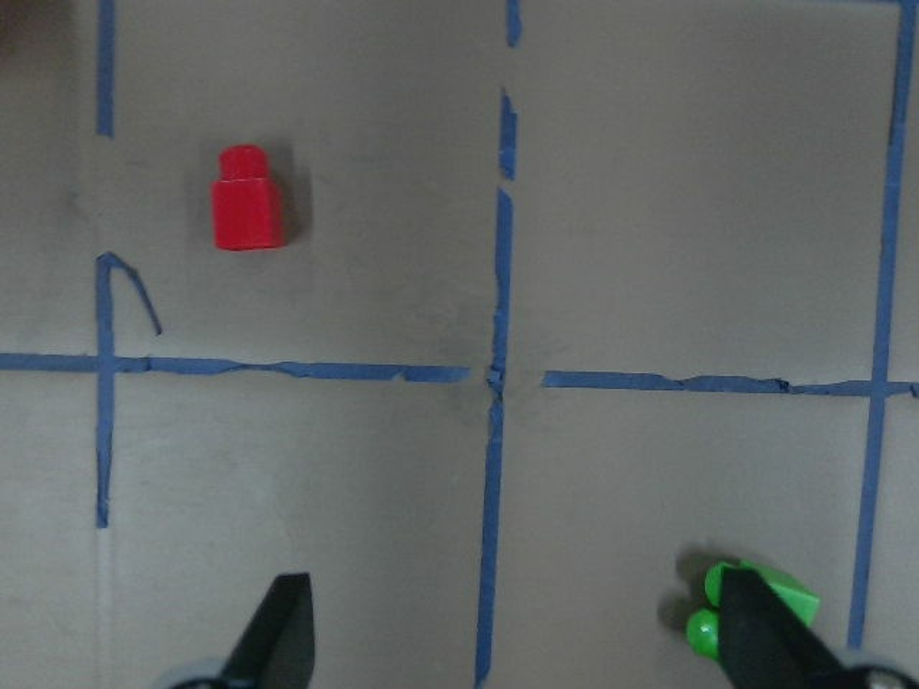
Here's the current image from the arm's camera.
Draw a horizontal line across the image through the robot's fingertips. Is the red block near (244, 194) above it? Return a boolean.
True
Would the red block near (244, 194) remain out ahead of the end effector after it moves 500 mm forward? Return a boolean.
False
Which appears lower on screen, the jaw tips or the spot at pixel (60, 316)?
The jaw tips
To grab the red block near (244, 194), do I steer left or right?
left
